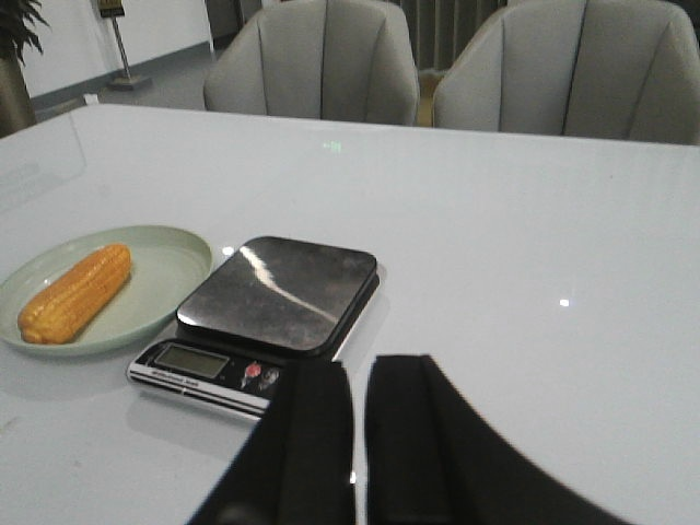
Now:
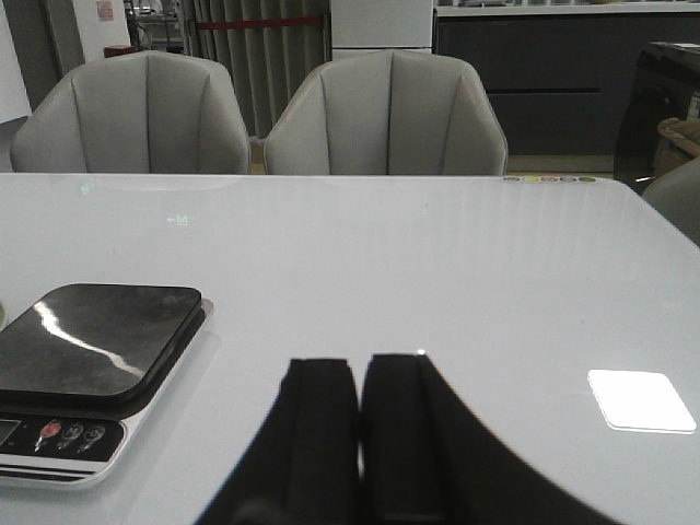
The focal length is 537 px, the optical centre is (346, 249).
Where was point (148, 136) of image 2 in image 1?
[321, 78]
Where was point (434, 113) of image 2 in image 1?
[630, 64]
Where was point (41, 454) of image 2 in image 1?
[246, 391]
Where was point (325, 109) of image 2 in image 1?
[502, 56]
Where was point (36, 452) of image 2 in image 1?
[242, 388]
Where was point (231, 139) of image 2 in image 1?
[401, 85]
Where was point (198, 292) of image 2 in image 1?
[373, 258]
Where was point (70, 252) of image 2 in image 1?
[258, 198]
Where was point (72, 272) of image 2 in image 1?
[261, 219]
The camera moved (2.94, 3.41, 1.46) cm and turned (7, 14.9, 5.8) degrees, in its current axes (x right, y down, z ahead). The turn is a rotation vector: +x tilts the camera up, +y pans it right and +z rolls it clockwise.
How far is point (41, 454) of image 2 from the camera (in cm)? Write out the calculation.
In image 1: (246, 391)
Lens distortion: small
Corrected for the turn = (246, 391) rotated by (-7, -14.9, -5.8) degrees = (103, 499)
Disparity in x = 103 − 41 = 62 px
Pixels from centre = 103 − 346 = -243 px
Depth = (focal length × move right − pixels from centre × move ahead) ÷ disparity = (537 × 2.94 − (-243) × 1.46) ÷ 62 = (1578.78 − (-354.78)) ÷ 62 = 1933.56 ÷ 62 = 31.2 cm
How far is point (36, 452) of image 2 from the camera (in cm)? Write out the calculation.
In image 1: (242, 388)
Lens distortion: small
Corrected for the turn = (242, 388) rotated by (-7, -14.9, -5.8) degrees = (98, 496)
Disparity in x = 98 − 36 = 62 px
Pixels from centre = 98 − 346 = -248 px
Depth = (focal length × move right − pixels from centre × move ahead) ÷ disparity = (537 × 2.94 − (-248) × 1.46) ÷ 62 = (1578.78 − (-362.08)) ÷ 62 = 1940.86 ÷ 62 = 31.3 cm
